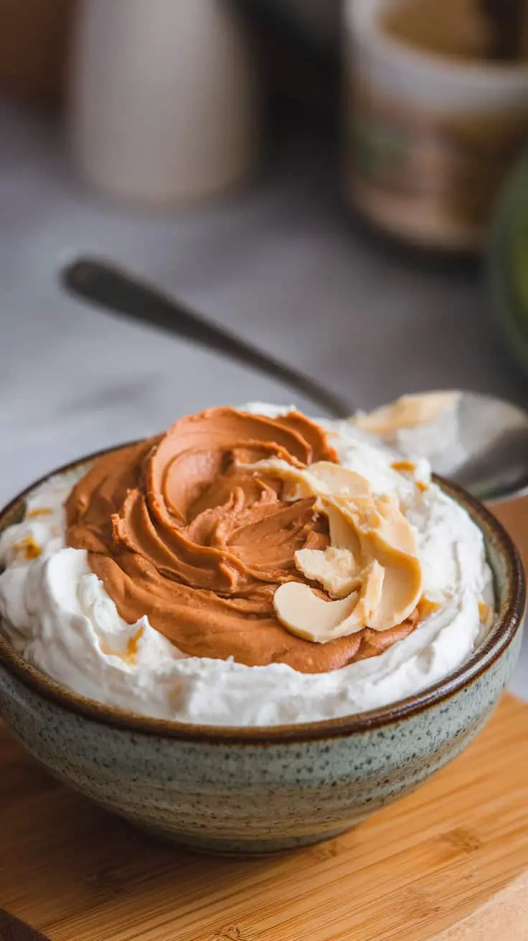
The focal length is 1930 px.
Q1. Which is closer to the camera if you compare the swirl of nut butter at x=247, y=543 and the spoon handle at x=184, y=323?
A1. The swirl of nut butter

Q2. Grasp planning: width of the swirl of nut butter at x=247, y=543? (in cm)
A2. 8.3 centimetres

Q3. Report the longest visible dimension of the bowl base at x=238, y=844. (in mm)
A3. 53 millimetres

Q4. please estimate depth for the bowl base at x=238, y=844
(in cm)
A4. 44.5 centimetres

